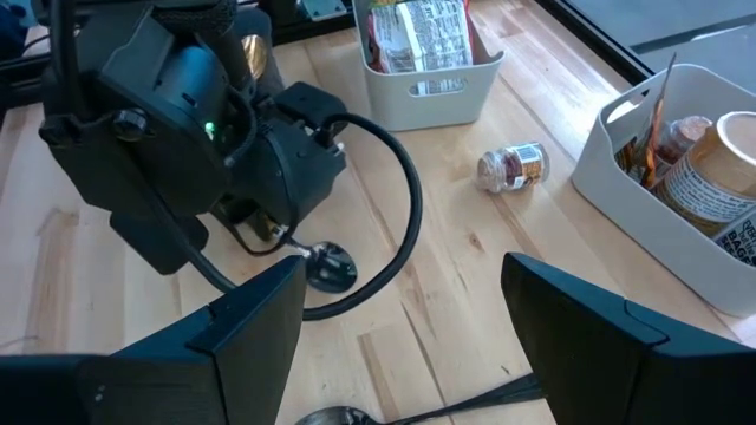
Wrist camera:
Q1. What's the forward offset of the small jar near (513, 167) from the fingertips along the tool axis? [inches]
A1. I'd say 9.7 in.

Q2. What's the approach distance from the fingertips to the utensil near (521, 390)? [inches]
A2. 4.6 in in the pointing direction.

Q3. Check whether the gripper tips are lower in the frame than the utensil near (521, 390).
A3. No.

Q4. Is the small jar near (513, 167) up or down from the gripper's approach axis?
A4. You'd move down.

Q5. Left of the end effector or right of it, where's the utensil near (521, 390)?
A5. For the utensil near (521, 390), it's right.

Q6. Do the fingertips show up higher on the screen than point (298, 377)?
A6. Yes.

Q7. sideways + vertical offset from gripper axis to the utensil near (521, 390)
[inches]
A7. The gripper should go 3.7 in to the right and 6.5 in down.

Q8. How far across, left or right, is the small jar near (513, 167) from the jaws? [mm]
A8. I'd say 114 mm to the right.

